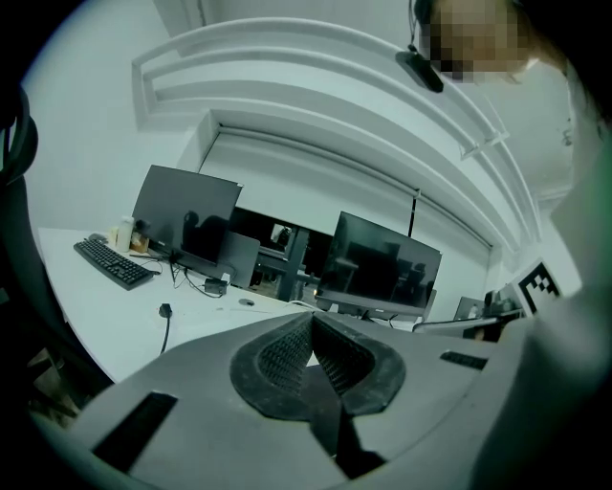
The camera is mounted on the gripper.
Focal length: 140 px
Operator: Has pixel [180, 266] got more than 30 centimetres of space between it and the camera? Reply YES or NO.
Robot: YES
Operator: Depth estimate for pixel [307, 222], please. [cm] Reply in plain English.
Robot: The camera is 93.0 centimetres from pixel [307, 222].
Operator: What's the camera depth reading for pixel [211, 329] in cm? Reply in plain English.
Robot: The depth is 30.7 centimetres.
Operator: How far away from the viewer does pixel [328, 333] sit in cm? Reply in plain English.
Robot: I'd say 8.4 centimetres.
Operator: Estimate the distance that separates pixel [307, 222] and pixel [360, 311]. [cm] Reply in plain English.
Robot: roughly 61.4 centimetres
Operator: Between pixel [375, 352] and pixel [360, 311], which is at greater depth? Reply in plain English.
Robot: I'd go with pixel [360, 311].
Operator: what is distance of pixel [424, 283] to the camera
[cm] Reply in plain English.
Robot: The depth is 58.0 centimetres.
